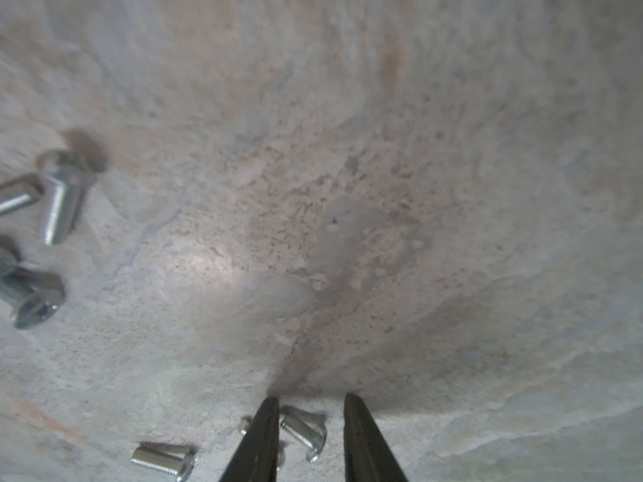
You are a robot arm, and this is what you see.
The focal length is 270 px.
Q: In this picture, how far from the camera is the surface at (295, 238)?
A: 6.9 cm
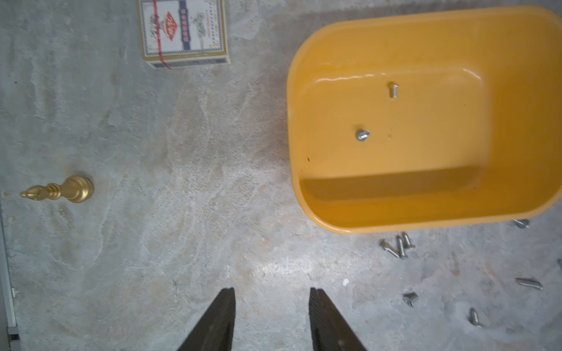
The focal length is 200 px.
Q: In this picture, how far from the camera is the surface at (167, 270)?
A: 23.5 cm
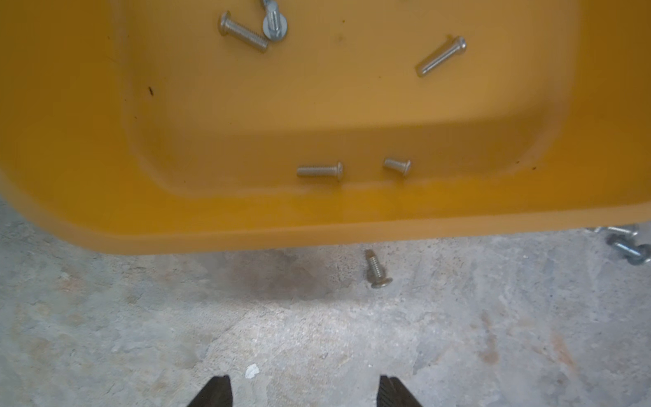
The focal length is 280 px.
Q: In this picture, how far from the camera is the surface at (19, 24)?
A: 9.0 cm
